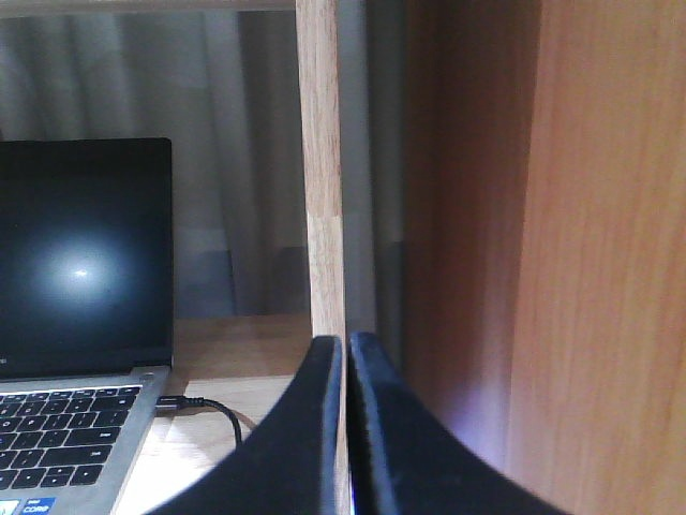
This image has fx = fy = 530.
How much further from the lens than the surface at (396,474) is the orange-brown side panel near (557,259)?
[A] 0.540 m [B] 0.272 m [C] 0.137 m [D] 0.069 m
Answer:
[B] 0.272 m
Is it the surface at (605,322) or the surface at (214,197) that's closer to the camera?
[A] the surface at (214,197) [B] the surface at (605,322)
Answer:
[B] the surface at (605,322)
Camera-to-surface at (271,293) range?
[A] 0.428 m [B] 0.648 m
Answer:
[B] 0.648 m
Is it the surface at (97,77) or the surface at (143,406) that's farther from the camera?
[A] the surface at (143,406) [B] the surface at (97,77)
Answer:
[B] the surface at (97,77)
